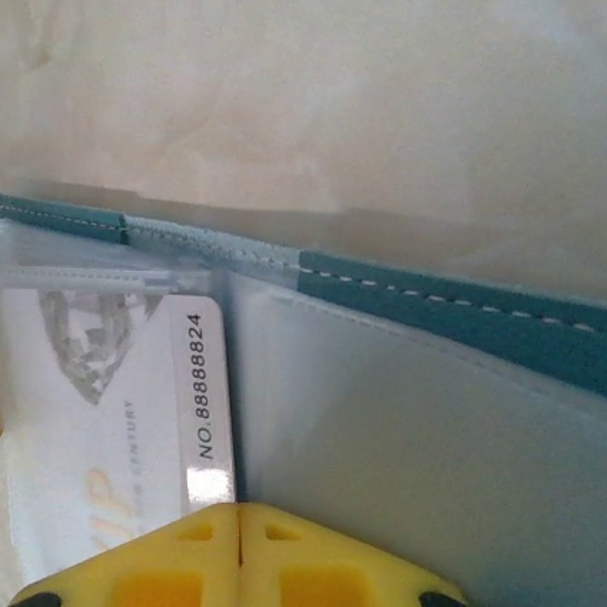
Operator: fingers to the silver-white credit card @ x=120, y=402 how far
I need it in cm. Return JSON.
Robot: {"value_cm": 3.2}
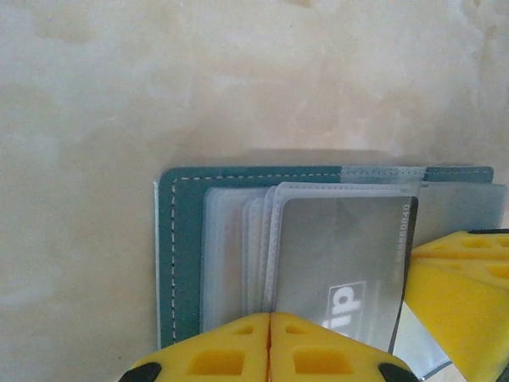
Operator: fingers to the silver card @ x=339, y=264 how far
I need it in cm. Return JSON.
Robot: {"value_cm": 2.9}
